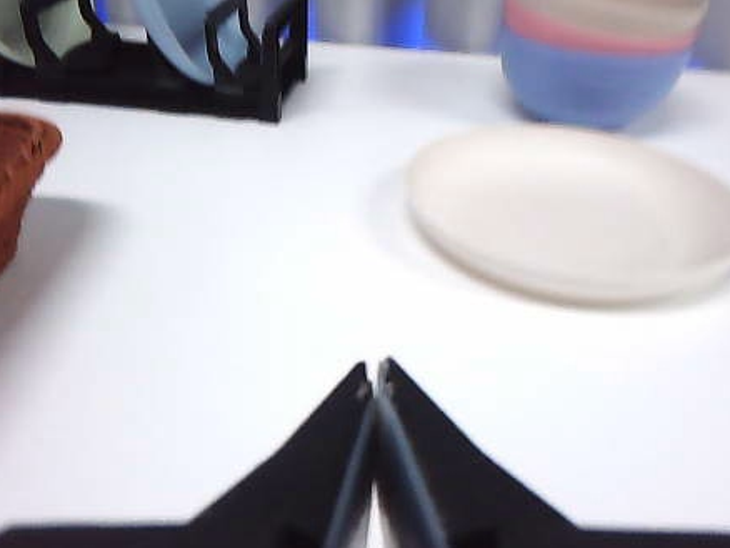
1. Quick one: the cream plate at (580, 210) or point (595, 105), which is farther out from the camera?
point (595, 105)
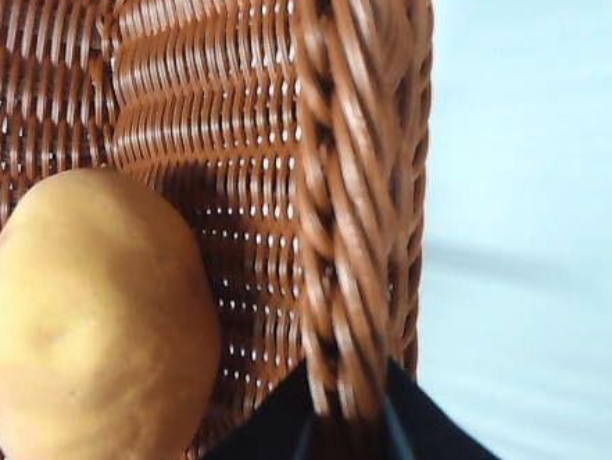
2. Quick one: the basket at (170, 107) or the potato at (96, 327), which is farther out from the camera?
the basket
